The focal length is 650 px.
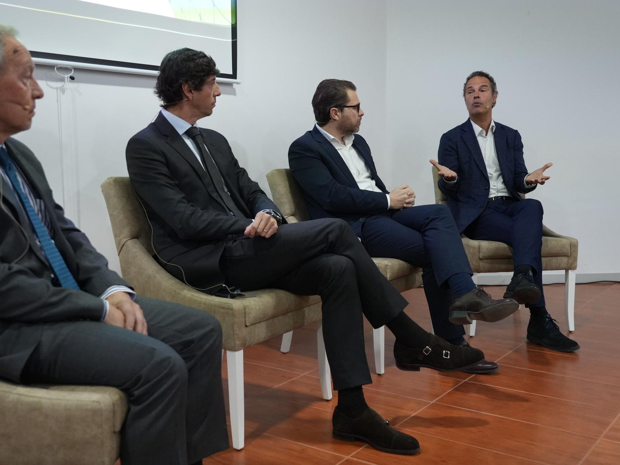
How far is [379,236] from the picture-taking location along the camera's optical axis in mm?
2921

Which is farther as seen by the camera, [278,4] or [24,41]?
[278,4]

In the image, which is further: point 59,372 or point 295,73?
point 295,73

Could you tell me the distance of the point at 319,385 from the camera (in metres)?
2.70

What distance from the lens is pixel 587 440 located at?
6.97 ft

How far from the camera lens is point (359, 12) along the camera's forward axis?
4.42m

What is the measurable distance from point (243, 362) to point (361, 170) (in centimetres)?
110

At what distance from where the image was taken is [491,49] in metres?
4.68

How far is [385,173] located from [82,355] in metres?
3.73

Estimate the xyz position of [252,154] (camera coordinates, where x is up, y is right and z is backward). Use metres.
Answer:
(0.42, -0.31, -3.52)

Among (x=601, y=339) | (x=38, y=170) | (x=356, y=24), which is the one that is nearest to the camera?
(x=38, y=170)

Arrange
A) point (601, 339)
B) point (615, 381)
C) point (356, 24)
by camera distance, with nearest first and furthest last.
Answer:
1. point (615, 381)
2. point (601, 339)
3. point (356, 24)

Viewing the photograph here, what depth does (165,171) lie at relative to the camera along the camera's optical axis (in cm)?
224

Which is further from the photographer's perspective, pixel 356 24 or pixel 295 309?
pixel 356 24

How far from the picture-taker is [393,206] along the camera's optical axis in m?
3.04

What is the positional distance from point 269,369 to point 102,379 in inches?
64.1

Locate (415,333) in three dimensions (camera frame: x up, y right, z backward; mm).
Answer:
(-356, 375, -2326)

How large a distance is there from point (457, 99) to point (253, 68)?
5.93 ft

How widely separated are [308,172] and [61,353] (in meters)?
1.80

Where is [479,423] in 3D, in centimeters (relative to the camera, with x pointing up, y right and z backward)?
(-66, 58, -227)

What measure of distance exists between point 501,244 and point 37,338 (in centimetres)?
244

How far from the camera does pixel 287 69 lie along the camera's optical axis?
375 centimetres

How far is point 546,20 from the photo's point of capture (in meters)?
4.60
